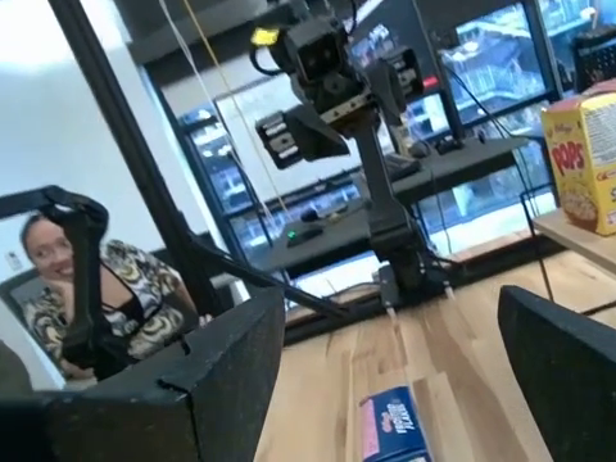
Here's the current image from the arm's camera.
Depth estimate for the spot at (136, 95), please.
Somewhere near 309.6 cm.
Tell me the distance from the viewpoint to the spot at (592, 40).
Depth: 195.0 cm.
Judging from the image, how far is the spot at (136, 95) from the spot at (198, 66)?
It comes to 51.9 cm.
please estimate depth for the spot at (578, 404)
About 6.8 cm.
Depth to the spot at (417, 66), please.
Roughly 43.8 cm.
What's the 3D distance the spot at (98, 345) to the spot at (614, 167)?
About 87.2 cm.
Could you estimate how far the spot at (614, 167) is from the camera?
Its depth is about 33.3 cm.
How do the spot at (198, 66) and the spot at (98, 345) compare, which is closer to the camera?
The spot at (98, 345), by the look of it.
